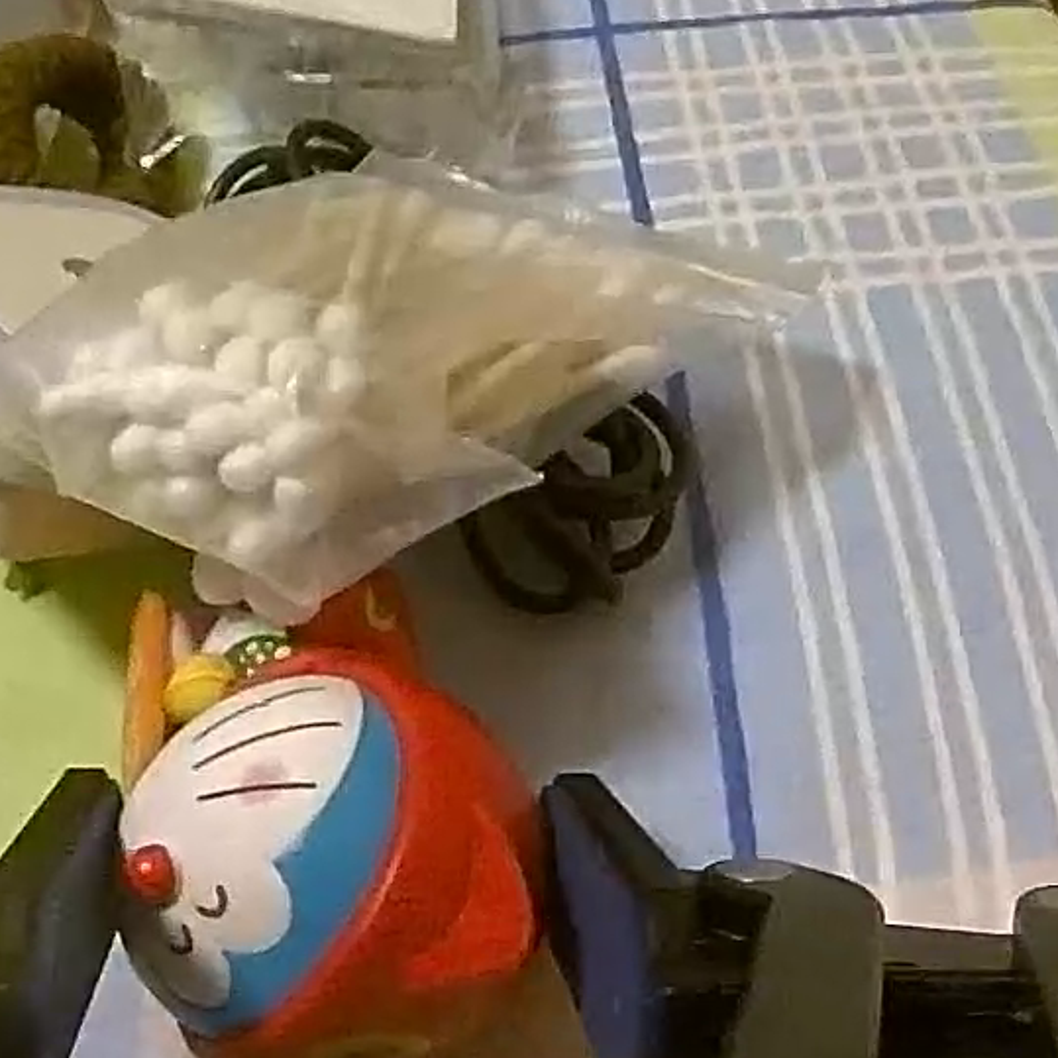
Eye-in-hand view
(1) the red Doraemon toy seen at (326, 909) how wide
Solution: 3.7 cm
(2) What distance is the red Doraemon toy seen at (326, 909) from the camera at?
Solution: 11.5 cm
